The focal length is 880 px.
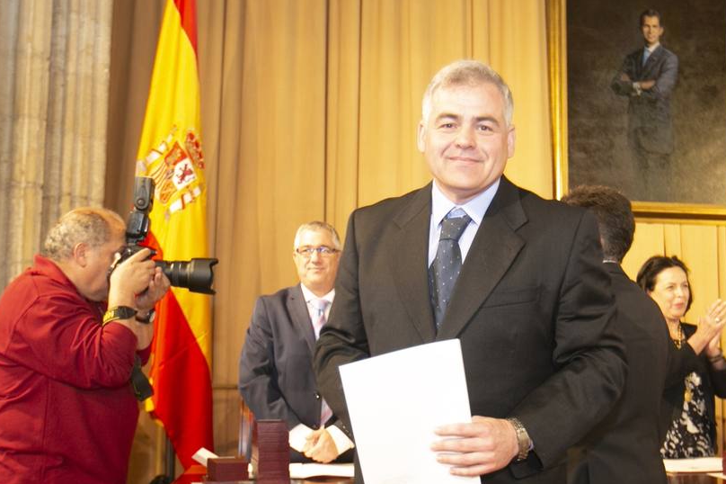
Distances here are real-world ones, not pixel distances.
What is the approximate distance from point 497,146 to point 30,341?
1.43 metres

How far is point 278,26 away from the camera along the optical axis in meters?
5.59

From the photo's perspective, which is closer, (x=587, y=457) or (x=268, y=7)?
(x=587, y=457)

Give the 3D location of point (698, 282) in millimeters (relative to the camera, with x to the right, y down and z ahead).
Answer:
(2228, 261, 5676)

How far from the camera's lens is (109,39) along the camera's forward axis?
473cm

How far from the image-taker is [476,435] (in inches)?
50.6

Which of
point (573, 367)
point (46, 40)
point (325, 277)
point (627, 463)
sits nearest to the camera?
point (573, 367)

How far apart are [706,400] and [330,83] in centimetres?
308

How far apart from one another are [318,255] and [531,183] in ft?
7.86

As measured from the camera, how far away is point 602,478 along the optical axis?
199cm

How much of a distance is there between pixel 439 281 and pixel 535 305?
167 millimetres

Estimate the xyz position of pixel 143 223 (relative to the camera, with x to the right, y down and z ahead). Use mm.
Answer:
(-615, -49, 2554)

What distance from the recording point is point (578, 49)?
5765mm

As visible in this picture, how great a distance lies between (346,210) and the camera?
5.50 m

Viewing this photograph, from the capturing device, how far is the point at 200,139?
5.02 metres

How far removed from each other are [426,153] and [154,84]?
12.4 ft

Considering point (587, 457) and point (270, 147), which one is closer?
point (587, 457)

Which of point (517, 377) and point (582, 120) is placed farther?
point (582, 120)

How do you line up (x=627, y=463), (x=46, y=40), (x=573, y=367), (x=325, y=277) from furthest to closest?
(x=46, y=40)
(x=325, y=277)
(x=627, y=463)
(x=573, y=367)

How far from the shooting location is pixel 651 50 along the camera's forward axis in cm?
584

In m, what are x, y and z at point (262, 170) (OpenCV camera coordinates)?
(-0.60, -0.43, 5.47)

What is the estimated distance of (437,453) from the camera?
51.2 inches

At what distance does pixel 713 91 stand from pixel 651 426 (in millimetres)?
4381
